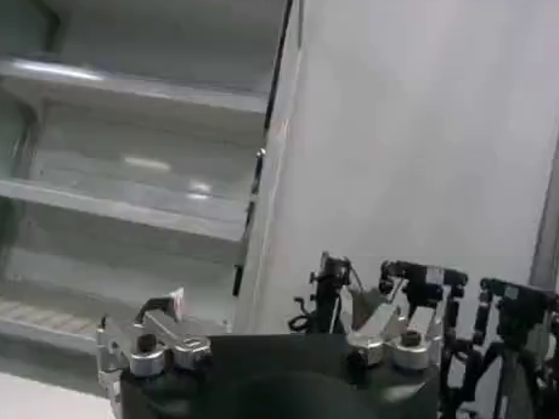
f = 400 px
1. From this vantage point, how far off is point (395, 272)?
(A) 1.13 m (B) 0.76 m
A
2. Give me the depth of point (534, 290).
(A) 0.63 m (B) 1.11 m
B
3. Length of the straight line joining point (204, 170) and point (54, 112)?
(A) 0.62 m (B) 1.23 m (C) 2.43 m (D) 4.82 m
A
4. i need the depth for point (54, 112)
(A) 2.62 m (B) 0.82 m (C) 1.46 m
C
